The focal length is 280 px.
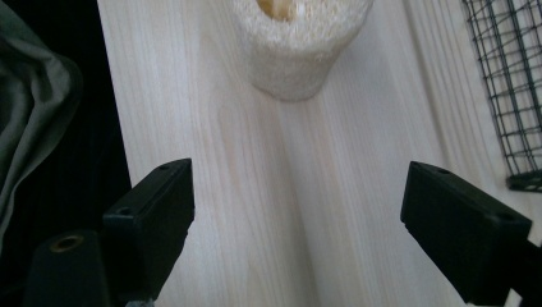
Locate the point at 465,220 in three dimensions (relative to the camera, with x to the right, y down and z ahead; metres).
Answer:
(0.049, 0.017, 0.070)

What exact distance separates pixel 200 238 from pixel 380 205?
0.120 meters

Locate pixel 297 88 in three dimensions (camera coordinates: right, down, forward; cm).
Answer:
(1.5, -3.7, 16.1)

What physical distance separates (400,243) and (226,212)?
114 millimetres

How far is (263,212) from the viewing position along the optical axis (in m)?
0.182

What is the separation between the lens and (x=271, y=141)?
0.185 meters

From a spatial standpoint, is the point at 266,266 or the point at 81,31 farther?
the point at 81,31

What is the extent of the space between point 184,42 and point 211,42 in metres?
0.019

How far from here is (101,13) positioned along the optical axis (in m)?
0.194

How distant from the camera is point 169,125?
0.188 meters

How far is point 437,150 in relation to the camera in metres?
0.181

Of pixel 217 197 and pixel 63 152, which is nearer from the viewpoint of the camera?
pixel 217 197

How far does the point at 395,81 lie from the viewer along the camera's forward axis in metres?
0.185

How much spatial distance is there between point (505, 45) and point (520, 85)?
0.028 m

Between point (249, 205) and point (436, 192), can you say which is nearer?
point (436, 192)

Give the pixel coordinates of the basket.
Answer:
[508, 90]

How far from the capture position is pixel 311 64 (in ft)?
0.412

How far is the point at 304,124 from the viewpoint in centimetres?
18.5
